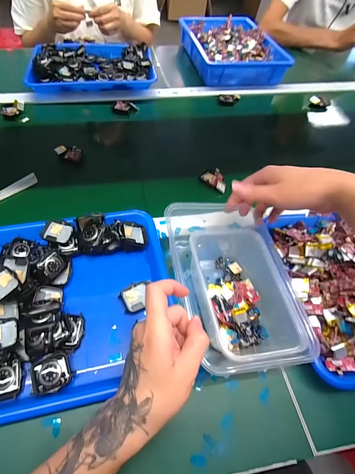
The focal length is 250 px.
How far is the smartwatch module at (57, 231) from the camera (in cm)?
38.2
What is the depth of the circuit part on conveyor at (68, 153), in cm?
51.7
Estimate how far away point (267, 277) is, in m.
0.32
